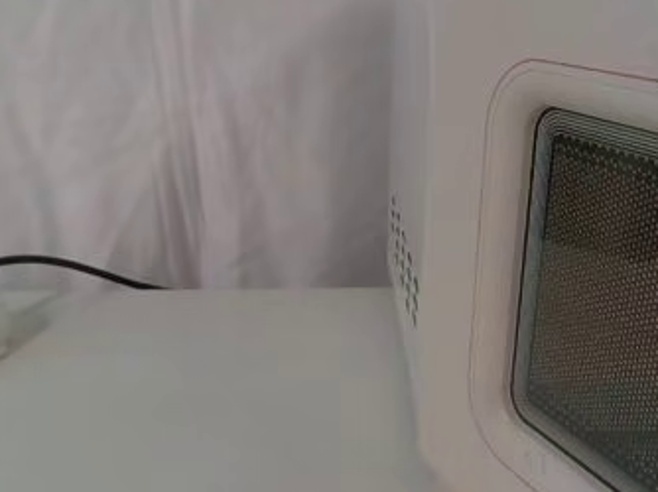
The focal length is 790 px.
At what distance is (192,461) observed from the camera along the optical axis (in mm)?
405

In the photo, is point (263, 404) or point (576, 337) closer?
point (576, 337)

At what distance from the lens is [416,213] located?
1.327ft

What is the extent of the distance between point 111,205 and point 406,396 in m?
0.34

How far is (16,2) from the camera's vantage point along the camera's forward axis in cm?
63.2

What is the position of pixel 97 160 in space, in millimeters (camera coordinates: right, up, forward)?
(-188, 70, 667)

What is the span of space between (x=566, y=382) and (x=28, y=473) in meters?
0.27

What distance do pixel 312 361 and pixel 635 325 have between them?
0.29 m

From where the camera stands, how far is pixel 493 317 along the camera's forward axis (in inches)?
12.52

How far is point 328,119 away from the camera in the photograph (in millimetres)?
651

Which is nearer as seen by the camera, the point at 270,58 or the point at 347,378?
the point at 347,378

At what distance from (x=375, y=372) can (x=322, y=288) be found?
0.15 metres

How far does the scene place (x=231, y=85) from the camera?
2.117 ft

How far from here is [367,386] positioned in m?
0.48

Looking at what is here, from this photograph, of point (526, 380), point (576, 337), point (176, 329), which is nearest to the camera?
point (576, 337)

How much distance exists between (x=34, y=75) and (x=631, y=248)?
53.6 centimetres

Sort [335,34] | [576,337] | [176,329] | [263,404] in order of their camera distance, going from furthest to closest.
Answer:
[335,34], [176,329], [263,404], [576,337]

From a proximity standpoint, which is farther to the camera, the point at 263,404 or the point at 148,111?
the point at 148,111

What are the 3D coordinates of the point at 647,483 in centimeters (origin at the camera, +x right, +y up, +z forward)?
(10.9, -8.1, 25.4)

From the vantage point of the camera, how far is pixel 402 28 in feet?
1.79

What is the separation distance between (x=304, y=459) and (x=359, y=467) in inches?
1.15

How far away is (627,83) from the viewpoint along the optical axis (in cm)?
22.9

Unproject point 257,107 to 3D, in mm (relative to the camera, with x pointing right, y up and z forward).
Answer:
(-57, 112, 650)
